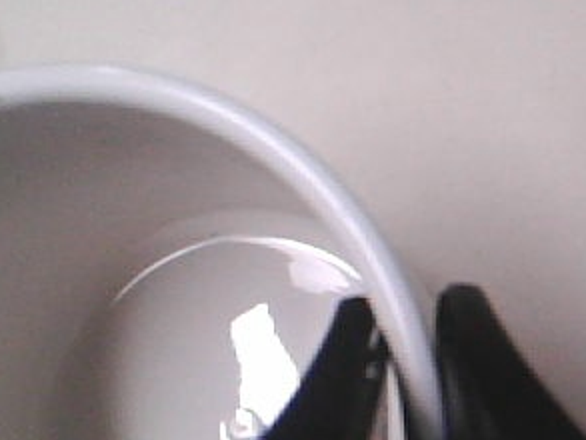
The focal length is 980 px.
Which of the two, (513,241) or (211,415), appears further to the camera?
(513,241)

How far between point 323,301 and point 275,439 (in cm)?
9.3

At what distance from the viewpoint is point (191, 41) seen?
0.808ft

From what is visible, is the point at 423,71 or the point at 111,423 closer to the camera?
the point at 111,423

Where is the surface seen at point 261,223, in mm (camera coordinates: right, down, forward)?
(-6, 0, 177)

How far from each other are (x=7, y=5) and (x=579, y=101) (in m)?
0.146

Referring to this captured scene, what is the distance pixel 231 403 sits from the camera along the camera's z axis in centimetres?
18.1

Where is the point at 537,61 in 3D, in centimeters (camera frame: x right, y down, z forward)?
(5.8, -3.8, 22.9)

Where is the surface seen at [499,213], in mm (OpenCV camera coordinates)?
(48, -1, 226)

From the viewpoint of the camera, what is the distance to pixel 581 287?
22.1cm

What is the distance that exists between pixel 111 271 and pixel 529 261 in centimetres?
9.6

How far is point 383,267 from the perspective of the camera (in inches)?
4.19

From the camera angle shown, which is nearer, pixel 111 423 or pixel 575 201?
pixel 111 423

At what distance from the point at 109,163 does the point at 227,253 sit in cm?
4.4

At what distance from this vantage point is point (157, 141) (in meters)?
0.134

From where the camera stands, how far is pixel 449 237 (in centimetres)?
22.8

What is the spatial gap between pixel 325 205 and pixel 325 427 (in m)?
0.030

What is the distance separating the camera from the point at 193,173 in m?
0.151

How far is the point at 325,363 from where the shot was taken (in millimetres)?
98

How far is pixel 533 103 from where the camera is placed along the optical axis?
8.98 inches

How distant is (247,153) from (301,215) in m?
0.047
